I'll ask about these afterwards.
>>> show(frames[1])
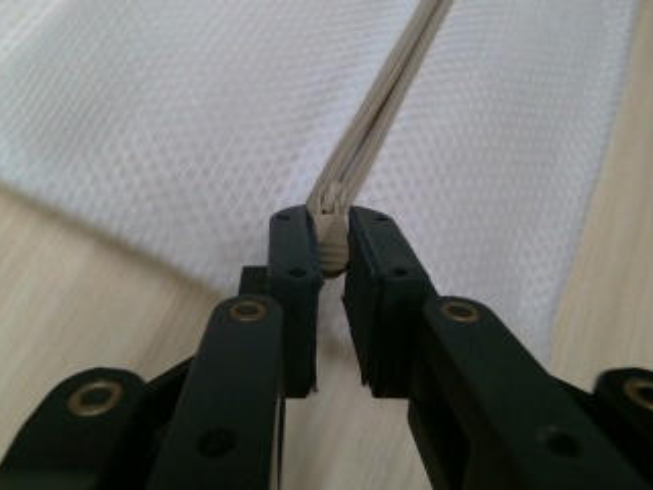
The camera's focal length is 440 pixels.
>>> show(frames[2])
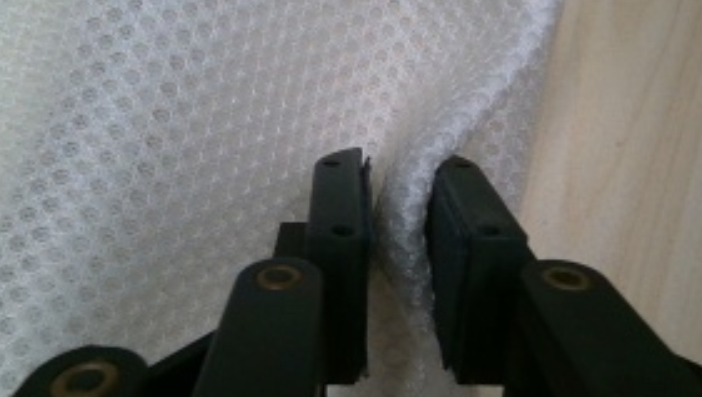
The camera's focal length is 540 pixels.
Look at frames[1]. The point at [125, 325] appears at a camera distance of 0.122 m.
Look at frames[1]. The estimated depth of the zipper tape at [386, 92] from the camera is 0.161 m.
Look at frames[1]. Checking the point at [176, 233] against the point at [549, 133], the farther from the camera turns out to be the point at [549, 133].
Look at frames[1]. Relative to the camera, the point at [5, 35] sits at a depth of 0.139 m.
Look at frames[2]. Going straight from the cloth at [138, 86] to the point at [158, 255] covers 0.039 m.
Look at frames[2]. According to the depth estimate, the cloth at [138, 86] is 0.119 m from the camera.
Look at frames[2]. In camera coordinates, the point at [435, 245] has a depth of 0.091 m.
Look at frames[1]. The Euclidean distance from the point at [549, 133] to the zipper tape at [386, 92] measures 0.069 m.
